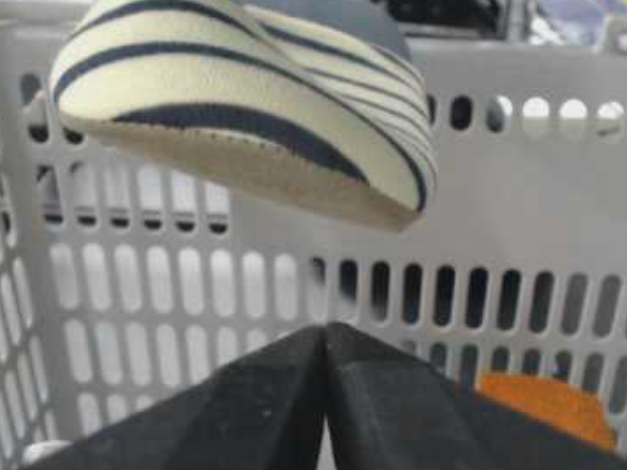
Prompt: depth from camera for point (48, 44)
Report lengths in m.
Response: 0.447 m

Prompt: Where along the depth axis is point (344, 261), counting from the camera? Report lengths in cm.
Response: 48.1 cm

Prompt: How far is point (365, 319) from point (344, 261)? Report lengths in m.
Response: 0.027 m

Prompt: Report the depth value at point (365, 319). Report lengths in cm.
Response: 48.6 cm

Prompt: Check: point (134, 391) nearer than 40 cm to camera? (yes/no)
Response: no

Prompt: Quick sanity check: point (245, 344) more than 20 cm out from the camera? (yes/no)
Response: yes

